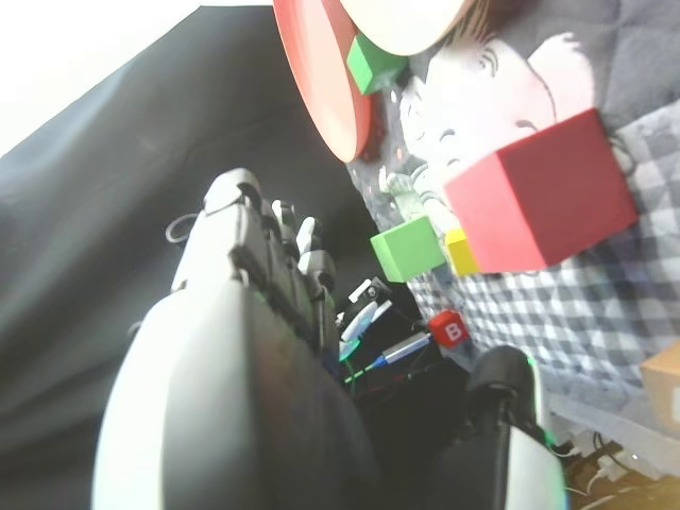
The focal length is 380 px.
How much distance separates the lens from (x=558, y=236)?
0.13 m

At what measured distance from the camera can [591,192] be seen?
0.426ft

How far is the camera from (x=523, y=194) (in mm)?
127

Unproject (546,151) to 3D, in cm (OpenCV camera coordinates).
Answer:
(7.0, -4.9, 12.8)

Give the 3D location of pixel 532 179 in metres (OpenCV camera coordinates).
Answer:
(0.065, -0.039, 0.127)

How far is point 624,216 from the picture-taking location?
0.13 m

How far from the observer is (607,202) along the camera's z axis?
0.429 ft

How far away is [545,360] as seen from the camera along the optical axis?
0.867 feet

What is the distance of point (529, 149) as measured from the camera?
127mm

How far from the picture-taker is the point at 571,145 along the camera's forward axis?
0.13 meters

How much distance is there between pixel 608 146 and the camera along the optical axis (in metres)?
0.13
